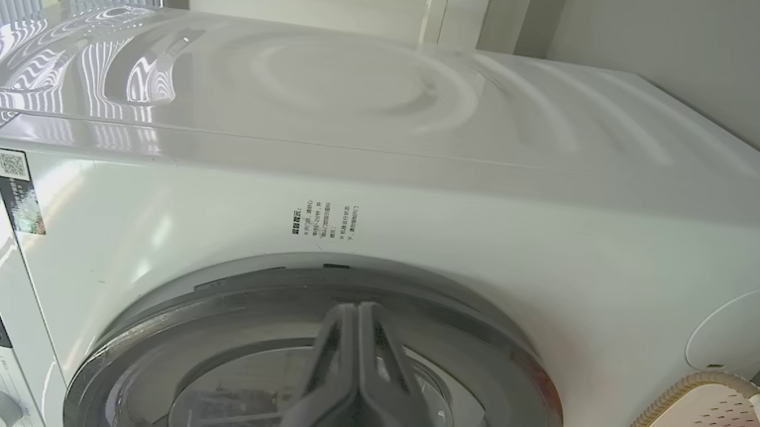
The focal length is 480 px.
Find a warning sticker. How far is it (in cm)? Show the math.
Pixel: (323, 219)
Opposite edges: (291, 216), (357, 225)
Span in pixels = √((357 - 291)² + (225 - 216)²) = 67 px
True span ≈ 5.1 cm
Depth = focal length × true span / span in pixels = 480 × 5.1 / 67 = 36.5 cm
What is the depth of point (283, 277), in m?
0.374
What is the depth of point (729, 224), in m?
0.383
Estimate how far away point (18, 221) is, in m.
0.376
